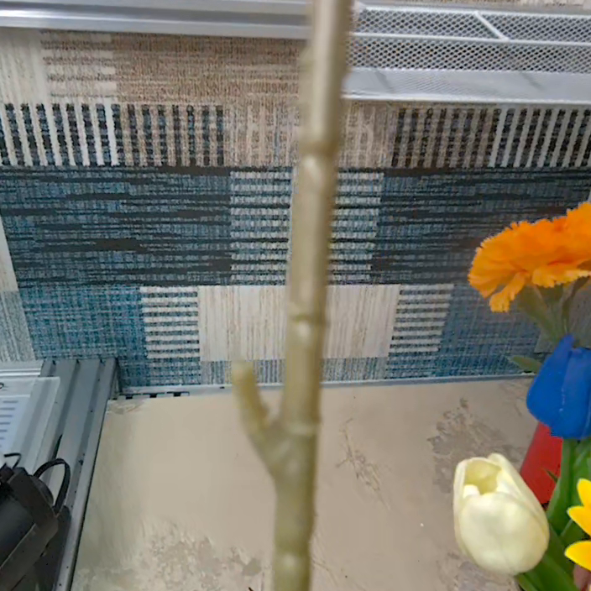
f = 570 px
[request] teleop here, will the pale cream-yellow tulip fit between the pads at 0.05 metres open?
[reply] yes
